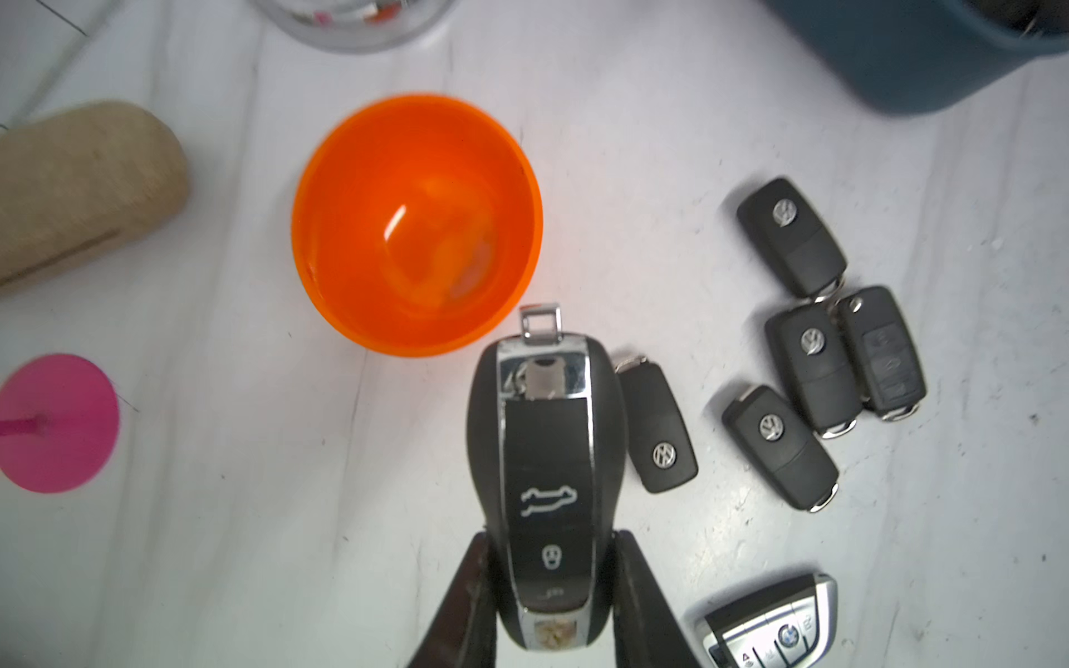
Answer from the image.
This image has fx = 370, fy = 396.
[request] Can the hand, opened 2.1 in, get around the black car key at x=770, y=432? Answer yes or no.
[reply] yes
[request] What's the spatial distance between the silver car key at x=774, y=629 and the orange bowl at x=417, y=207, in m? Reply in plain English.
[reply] The direct distance between the silver car key at x=774, y=629 and the orange bowl at x=417, y=207 works out to 0.284 m.
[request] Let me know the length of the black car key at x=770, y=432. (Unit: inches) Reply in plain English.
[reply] The real-world length of the black car key at x=770, y=432 comes to approximately 2.8 in.
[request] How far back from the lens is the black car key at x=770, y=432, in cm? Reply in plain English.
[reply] The z-distance from the camera to the black car key at x=770, y=432 is 19.7 cm.
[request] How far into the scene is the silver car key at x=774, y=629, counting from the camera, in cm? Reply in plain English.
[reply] The depth of the silver car key at x=774, y=629 is 19.5 cm.
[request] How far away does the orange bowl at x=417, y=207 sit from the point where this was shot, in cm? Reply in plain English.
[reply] Looking through the camera, the orange bowl at x=417, y=207 is about 20.8 cm away.
